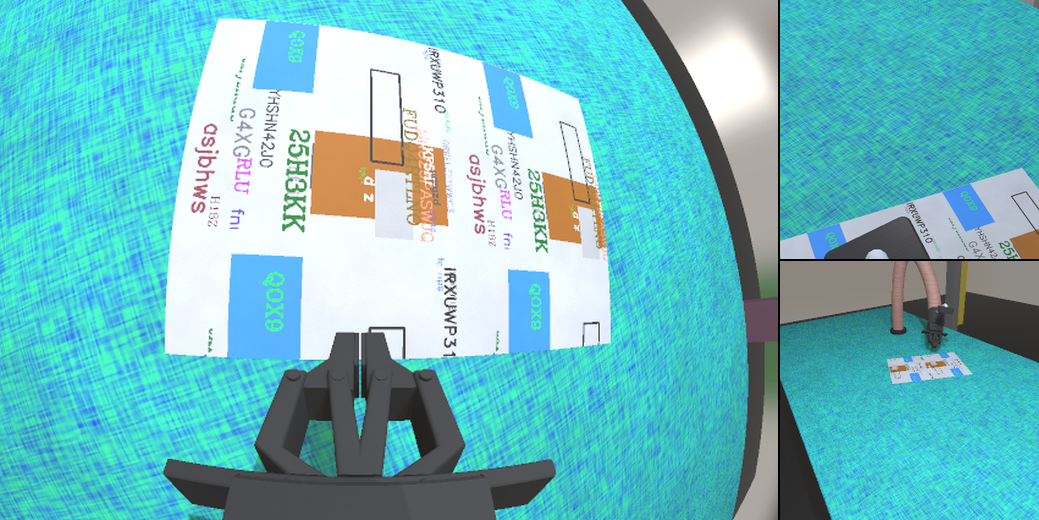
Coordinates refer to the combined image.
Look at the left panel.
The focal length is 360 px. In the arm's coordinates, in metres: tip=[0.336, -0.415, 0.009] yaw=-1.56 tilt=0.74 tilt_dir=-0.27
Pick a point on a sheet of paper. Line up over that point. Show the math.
Sheet of paper: at (380, 203)
Spot straight below the gripper: (343, 344)
Gap right in the picture ≈ 0.021 m
Gap up in the picture ≈ 0.074 m
Picture right, in the arm's axes = (cos(yaw), sin(yaw)) = (cos(-1.56), sin(-1.56)) = (0.011, -1.000)
Picture up, in the arm's axes = (-sin(yaw), cos(yaw)) = (1.000, 0.011)
Move = gap right × picture right + gap up × picture up = 0.021 × (0.011, -1.000) + 0.074 × (1.000, 0.011) = (0.074, -0.020) m
New position = tip + move = (0.336, -0.415) + (0.074, -0.020) = (0.410, -0.435) m
Length of the move = √(0.074² + (-0.020)²) = 0.077 m
Lined up before the move (within 0.02 m)? 0.077 ≥ 0.02, so no
